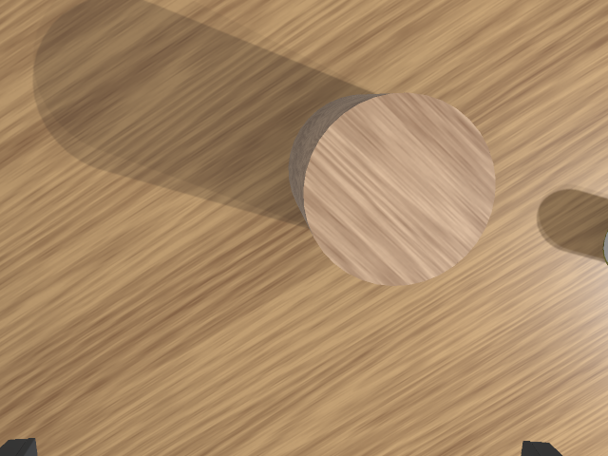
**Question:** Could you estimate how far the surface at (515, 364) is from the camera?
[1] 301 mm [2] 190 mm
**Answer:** 2

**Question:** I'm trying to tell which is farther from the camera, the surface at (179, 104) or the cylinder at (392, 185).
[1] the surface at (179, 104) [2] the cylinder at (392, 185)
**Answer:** 1

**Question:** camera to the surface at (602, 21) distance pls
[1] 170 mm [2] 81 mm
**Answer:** 1

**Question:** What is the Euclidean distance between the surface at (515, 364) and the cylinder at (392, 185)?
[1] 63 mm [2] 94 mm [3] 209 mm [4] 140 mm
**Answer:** 2

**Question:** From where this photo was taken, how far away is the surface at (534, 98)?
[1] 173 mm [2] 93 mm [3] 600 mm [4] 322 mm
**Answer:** 1

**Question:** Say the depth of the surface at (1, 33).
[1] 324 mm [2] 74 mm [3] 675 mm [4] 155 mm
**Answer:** 4

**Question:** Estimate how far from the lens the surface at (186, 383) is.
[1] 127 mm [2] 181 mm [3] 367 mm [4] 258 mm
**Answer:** 2

